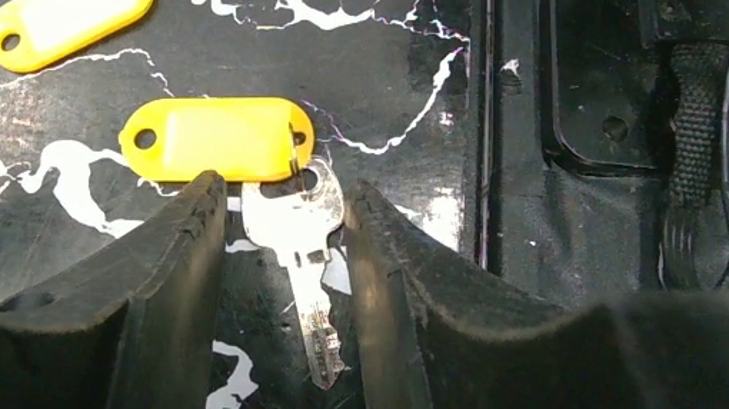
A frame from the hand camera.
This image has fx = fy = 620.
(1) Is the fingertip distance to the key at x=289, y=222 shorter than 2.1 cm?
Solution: Yes.
